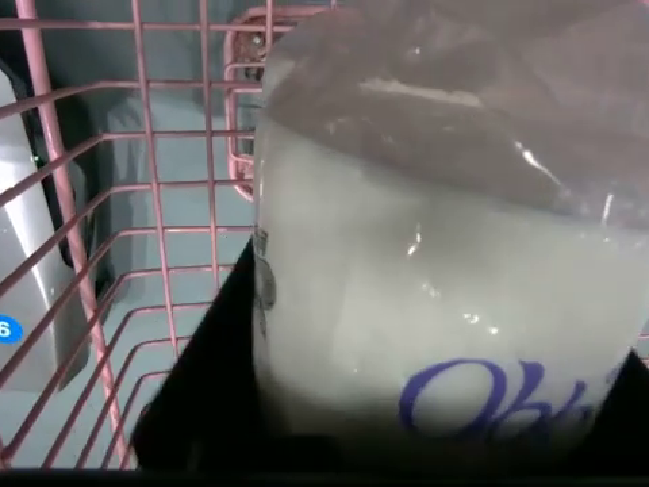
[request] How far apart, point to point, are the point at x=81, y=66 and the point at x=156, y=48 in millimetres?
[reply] 120 mm
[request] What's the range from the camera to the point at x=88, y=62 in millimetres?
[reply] 725 mm
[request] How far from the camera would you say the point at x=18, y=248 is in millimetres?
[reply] 617 mm
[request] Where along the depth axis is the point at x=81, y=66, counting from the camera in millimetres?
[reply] 725 mm
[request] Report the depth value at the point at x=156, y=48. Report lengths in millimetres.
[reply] 728 mm
